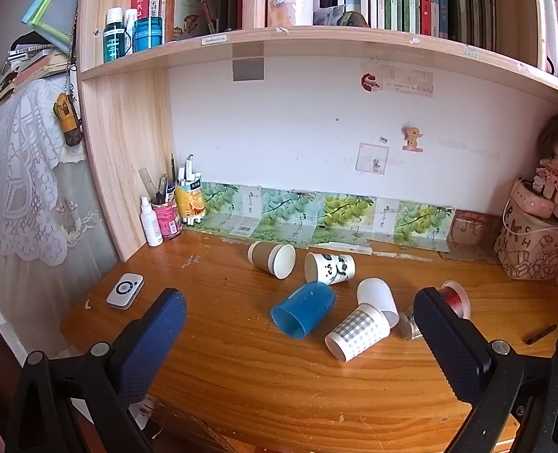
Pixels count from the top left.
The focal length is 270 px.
Q1. How much more distant from the viewpoint is the white cup seen at (378, 298) than the wooden desk seen at (296, 394)? Tell me briefly.
A1. Close to 8.5 centimeters.

Q2. How far is the surface at (139, 360) from where the picture was taken? Tell me briefly.
A2. 7.5 centimeters, roughly.

Q3. what depth is the surface at (229, 289) at
Tell me briefly.
A3. Somewhere near 54.2 centimeters.

Q4. Which has the larger depth value, the surface at (178, 430) or the surface at (229, 368)? Tell me briefly.
A4. I'd go with the surface at (229, 368).

